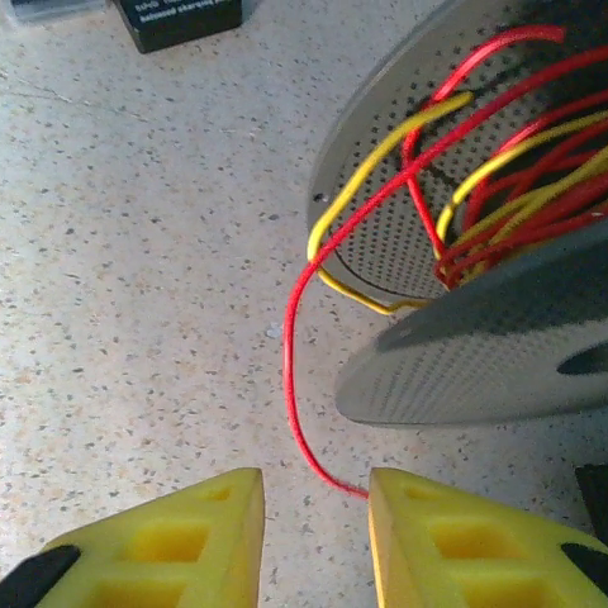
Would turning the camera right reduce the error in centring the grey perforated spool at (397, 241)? yes
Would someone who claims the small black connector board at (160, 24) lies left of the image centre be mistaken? no
